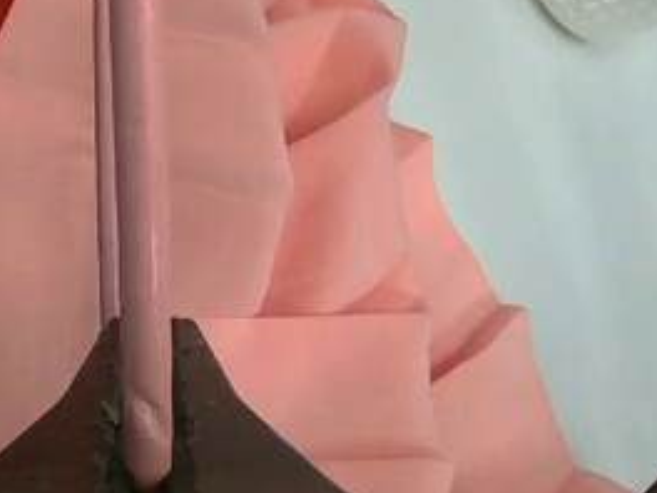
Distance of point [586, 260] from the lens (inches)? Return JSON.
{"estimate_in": 22.0}
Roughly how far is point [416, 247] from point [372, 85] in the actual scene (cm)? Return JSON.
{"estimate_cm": 10.3}
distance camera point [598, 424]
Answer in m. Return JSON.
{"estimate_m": 0.517}
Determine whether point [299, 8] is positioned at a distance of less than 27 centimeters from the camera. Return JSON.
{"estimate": false}
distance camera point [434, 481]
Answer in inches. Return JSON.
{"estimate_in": 14.0}
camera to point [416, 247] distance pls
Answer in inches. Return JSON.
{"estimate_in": 17.5}
